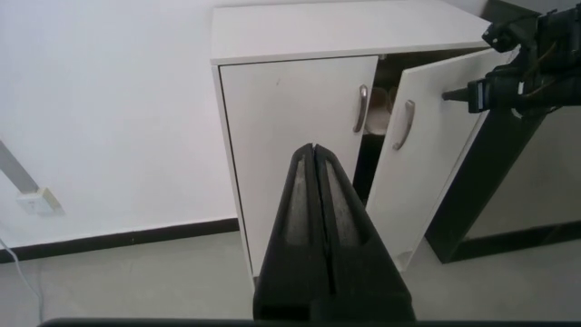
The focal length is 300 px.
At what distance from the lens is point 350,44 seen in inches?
17.94

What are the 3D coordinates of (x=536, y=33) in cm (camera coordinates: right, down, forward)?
(29.5, -16.2, 35.0)

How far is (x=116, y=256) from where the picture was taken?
42.32 inches

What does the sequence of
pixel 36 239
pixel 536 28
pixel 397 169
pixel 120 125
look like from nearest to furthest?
1. pixel 536 28
2. pixel 397 169
3. pixel 120 125
4. pixel 36 239

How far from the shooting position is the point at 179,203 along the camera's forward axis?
1.02 metres

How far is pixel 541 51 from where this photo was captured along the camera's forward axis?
1.149 ft

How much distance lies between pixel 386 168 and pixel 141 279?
91.1 centimetres

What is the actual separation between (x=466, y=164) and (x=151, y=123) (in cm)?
92.0

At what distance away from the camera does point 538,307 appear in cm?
99.8

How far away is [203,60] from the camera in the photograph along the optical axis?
0.71 metres

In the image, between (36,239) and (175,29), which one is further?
(36,239)

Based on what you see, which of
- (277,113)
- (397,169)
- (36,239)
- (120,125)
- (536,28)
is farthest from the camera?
(36,239)

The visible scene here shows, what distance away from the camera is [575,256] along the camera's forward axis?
1122 millimetres

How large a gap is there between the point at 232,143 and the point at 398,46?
12.21 inches

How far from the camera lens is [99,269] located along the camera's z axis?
1.04 m

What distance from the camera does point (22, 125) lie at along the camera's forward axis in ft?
2.43

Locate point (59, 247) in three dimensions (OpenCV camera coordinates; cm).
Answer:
(-82.4, 28.4, 104.8)

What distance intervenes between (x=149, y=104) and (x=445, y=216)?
39.40 inches

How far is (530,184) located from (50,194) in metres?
1.42

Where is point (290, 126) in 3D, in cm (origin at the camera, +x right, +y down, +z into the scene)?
(0.2, -7.2, 51.2)

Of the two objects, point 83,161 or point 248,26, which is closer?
point 248,26

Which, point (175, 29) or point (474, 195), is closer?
point (175, 29)

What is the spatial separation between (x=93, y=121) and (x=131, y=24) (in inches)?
11.21
